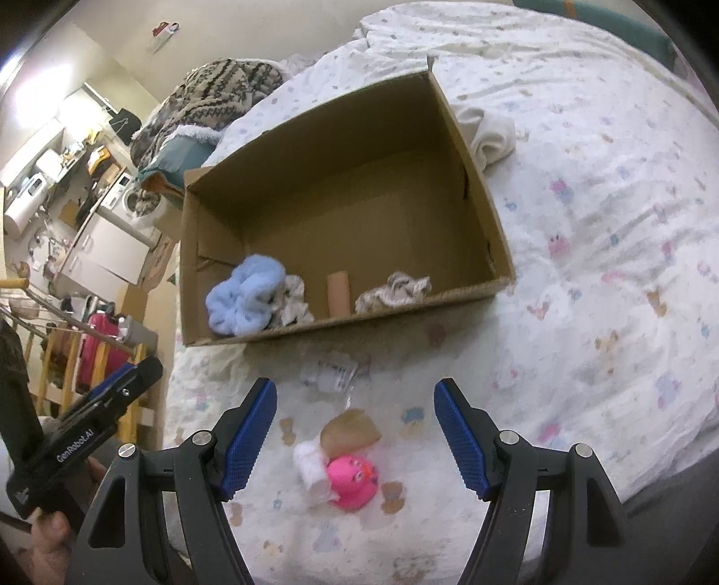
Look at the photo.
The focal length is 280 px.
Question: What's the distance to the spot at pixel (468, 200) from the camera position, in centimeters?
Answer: Approx. 23.1 centimeters.

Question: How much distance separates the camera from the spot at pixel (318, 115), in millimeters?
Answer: Approx. 200 millimeters.

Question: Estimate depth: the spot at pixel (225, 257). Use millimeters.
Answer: Approx. 307 millimeters.

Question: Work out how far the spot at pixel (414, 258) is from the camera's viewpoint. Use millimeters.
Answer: Approx. 257 millimeters.

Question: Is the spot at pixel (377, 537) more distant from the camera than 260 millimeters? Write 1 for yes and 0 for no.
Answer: 0

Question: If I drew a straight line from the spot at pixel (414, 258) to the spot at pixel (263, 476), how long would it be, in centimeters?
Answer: Approx. 26.4 centimeters.

